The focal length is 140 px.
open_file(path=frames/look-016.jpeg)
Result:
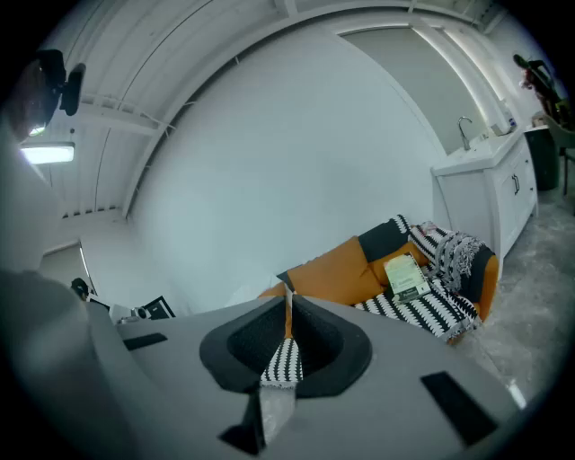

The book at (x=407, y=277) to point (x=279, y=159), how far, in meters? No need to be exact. 1.07
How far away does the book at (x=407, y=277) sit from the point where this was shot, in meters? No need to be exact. 0.53
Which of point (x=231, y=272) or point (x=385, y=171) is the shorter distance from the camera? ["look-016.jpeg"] point (x=385, y=171)
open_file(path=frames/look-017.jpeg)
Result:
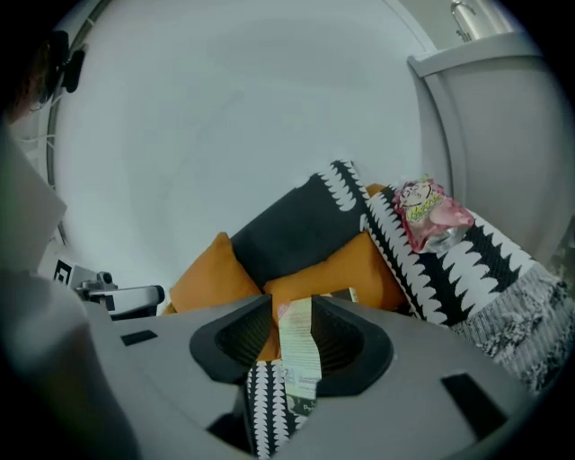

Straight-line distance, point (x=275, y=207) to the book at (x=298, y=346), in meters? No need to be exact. 0.34
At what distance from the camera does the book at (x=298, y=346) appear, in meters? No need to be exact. 0.21
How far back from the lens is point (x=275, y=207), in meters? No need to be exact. 0.38
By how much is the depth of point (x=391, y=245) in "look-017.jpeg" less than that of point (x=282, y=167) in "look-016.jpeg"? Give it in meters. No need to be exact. 0.74
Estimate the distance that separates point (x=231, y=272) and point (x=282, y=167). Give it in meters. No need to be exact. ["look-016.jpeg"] 1.05
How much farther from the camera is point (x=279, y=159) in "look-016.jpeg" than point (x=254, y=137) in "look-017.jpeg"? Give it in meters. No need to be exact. 0.61
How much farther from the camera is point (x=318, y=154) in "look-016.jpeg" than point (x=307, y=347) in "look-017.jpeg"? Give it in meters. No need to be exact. 0.66
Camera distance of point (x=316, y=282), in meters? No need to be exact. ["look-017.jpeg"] 0.29
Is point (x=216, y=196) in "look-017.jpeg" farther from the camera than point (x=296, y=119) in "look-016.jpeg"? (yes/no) No.
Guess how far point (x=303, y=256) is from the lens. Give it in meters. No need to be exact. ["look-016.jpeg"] 1.03
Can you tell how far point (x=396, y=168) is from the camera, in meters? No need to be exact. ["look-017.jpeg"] 0.35
